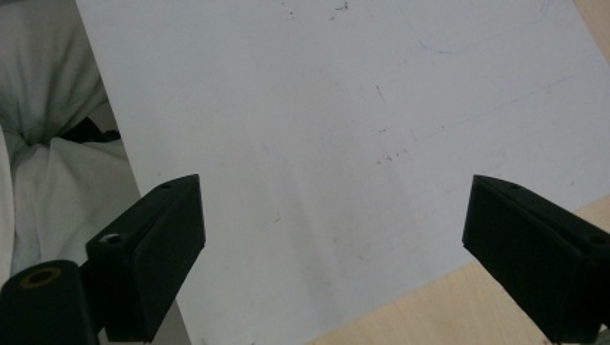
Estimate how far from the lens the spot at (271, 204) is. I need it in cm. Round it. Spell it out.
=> twenty-seven centimetres
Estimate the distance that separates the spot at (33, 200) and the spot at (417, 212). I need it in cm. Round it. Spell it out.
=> forty-two centimetres
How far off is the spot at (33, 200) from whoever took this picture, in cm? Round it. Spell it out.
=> thirty-five centimetres
